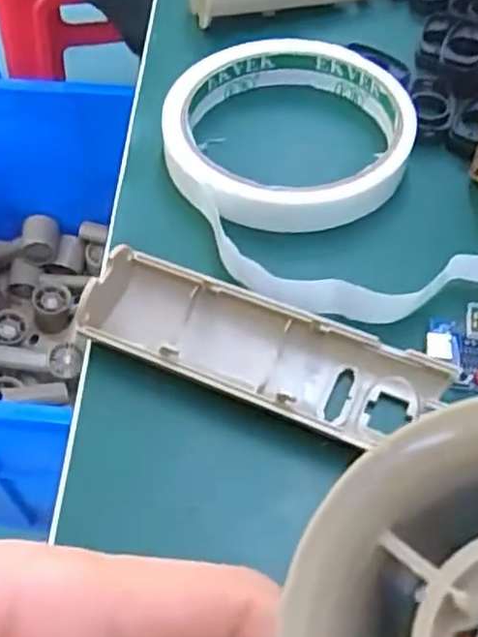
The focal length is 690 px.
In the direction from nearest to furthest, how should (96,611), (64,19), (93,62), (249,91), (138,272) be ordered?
(96,611)
(138,272)
(249,91)
(64,19)
(93,62)

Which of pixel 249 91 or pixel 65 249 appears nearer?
pixel 249 91

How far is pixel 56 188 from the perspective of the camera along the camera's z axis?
3.244ft

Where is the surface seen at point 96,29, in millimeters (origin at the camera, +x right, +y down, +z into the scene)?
(-260, -527, 1237)

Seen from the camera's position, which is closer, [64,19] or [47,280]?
[47,280]

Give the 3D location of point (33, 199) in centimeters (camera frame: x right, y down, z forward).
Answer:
(-30.5, -17.6, 100.8)

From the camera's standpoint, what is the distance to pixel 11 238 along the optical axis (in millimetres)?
1060

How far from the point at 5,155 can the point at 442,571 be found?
96.4 centimetres

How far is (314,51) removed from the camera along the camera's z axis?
0.281 m

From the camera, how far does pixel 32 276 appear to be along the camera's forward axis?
1.019 m

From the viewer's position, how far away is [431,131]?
0.870ft

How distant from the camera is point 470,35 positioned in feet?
0.948

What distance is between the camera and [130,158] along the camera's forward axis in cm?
26.5

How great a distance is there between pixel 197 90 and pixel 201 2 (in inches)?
2.54

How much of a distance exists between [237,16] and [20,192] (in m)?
0.763

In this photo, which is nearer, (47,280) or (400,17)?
(400,17)

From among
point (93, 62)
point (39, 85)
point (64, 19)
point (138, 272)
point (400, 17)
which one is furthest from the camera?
point (93, 62)

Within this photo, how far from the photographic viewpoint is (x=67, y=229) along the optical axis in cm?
104.6

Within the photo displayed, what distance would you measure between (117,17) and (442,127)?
709mm

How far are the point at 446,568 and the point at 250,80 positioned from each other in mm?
238

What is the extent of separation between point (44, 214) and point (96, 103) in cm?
22.9

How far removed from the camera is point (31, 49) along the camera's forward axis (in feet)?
4.420

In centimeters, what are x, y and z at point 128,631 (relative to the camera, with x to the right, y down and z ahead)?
(-1.8, 5.2, 11.6)
